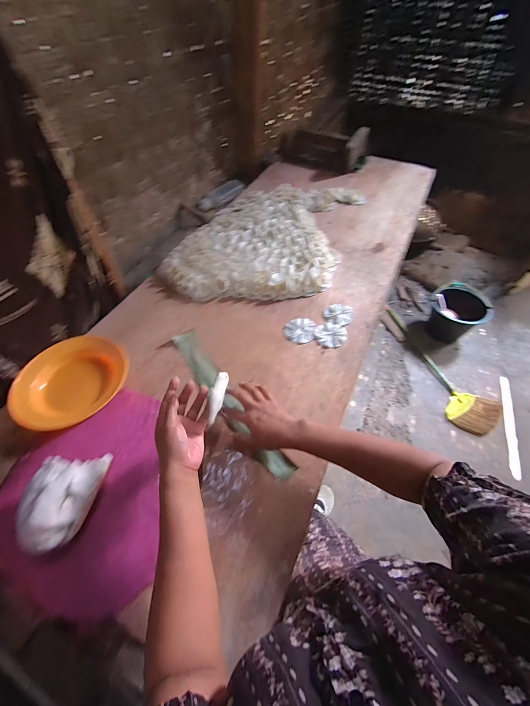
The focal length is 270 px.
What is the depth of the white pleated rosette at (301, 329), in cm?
70.7
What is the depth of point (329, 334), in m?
0.696
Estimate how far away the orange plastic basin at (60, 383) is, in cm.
59.4
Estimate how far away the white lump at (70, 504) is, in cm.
43.9
